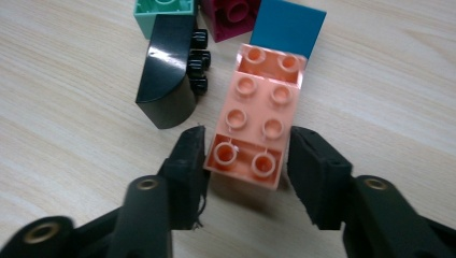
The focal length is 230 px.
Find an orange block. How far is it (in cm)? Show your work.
Position in the image: (255, 118)
Edges: (239, 179), (277, 51)
Size in pixels = √((277 − 239)² + (179 − 51)²) = 134 px
Actual size ≈ 5.4 cm
Depth = focal length × actual size / size in pixels = 230 × 5.4 / 134 = 9.3 cm
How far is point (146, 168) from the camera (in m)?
0.118
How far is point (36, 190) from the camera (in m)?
0.115
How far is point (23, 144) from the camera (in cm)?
12.4
